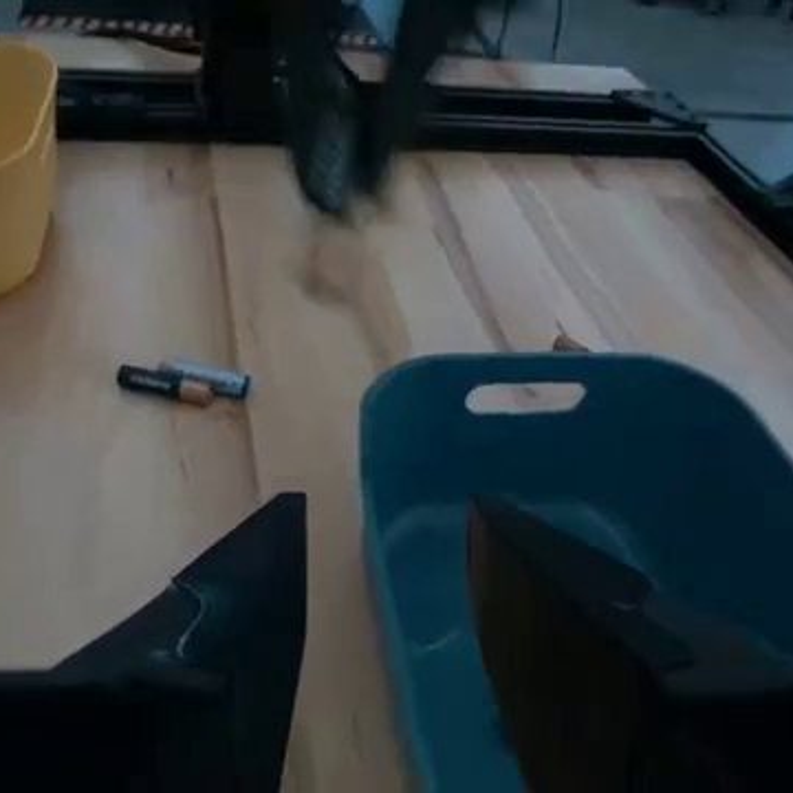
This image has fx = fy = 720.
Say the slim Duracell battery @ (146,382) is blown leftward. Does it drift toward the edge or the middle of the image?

the edge

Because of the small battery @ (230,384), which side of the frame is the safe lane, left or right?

right

